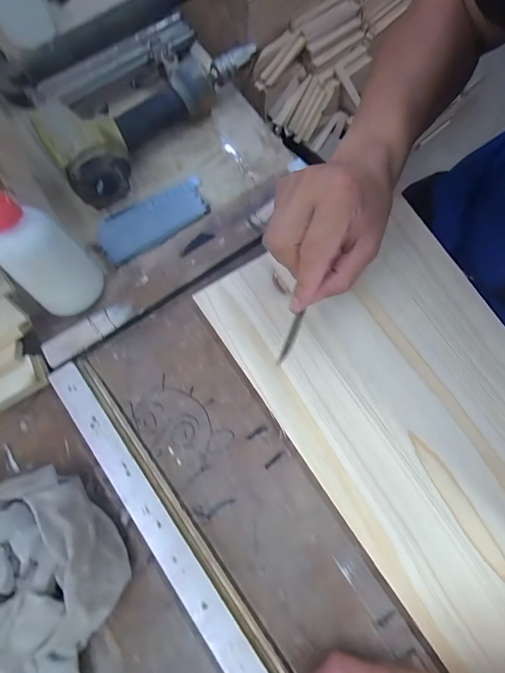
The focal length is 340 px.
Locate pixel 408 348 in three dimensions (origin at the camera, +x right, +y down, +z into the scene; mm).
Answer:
(145, 12, 314)

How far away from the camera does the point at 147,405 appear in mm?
317

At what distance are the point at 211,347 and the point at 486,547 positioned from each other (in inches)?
11.19

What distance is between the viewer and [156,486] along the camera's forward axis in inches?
11.19

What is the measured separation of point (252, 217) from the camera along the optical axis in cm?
34.6

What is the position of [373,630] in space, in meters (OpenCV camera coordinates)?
(0.095, 0.231, 0.264)

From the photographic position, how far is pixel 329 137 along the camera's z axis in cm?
110.0

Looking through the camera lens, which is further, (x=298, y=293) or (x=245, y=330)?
(x=245, y=330)

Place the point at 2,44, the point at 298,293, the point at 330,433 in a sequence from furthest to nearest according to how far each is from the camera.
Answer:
1. the point at 2,44
2. the point at 330,433
3. the point at 298,293

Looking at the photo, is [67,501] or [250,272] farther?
[250,272]

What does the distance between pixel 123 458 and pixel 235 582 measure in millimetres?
138

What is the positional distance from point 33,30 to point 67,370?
537 millimetres

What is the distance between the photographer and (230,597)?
0.876 ft

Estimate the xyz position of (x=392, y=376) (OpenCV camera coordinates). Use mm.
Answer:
(129, 37, 310)

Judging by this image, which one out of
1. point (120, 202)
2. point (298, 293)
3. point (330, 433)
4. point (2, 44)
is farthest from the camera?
point (2, 44)

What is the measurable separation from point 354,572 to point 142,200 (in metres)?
0.415

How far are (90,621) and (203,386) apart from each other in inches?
7.50

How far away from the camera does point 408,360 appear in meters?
0.311

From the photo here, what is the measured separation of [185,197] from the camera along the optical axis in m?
0.369

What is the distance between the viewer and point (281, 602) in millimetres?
271

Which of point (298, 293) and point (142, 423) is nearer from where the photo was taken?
point (298, 293)

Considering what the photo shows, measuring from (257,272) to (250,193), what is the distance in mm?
96

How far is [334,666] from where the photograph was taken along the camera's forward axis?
0.792 ft
